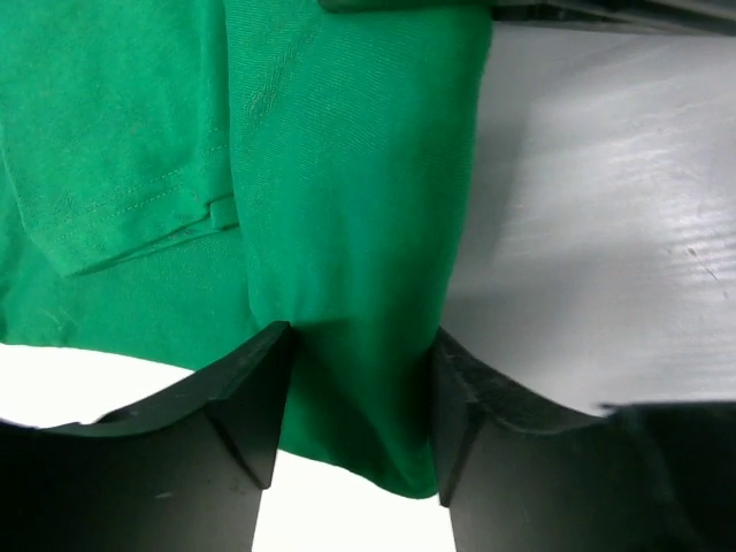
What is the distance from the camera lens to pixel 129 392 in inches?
8.96

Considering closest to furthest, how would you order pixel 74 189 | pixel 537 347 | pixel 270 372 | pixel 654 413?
pixel 654 413 < pixel 270 372 < pixel 537 347 < pixel 74 189

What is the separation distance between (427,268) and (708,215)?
79mm

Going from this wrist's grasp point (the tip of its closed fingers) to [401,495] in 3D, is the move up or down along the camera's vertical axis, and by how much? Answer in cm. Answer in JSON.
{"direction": "down", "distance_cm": 5.6}

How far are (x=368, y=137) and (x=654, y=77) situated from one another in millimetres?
78

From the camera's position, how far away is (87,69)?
0.552 feet

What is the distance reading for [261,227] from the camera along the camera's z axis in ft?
0.476

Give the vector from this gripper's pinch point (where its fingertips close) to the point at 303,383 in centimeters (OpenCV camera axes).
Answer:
(-1.7, 1.8, 0.4)

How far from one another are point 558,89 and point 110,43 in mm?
156

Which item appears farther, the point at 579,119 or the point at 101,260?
the point at 101,260

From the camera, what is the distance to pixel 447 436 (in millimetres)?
96

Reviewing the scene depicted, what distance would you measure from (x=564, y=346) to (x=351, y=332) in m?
0.071

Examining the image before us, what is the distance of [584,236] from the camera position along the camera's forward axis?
0.445ft

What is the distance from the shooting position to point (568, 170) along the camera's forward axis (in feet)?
0.434

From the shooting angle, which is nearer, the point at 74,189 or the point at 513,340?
the point at 513,340

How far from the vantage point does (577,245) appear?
0.137 metres

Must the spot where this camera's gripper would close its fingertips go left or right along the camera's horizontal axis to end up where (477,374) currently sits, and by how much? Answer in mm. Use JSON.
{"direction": "right", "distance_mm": 29}

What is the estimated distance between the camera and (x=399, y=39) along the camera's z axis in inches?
4.30

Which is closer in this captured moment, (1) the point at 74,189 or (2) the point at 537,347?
(2) the point at 537,347

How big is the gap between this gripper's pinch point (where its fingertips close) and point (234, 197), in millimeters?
66

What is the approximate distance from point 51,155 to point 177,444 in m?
0.168

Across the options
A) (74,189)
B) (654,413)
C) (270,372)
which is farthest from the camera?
(74,189)

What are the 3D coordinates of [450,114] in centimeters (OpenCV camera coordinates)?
(2.0, -4.2, 11.3)

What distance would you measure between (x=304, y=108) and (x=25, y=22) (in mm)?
130

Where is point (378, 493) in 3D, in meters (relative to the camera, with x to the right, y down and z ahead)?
(0.003, 0.090, 0.190)

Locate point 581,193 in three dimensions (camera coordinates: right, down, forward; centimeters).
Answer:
(6.2, -2.6, 13.3)

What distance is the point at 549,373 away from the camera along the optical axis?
151 millimetres
